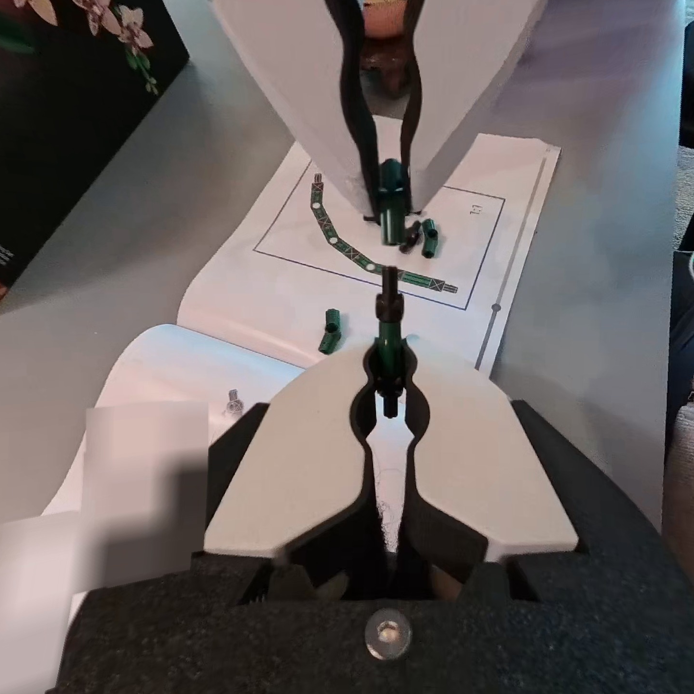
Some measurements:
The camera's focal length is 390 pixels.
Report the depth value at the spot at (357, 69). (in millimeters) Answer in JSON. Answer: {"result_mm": 89}
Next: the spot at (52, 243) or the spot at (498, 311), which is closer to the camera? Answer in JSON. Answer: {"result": "spot at (498, 311)"}
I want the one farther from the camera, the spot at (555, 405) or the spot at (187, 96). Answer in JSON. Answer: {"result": "spot at (187, 96)"}
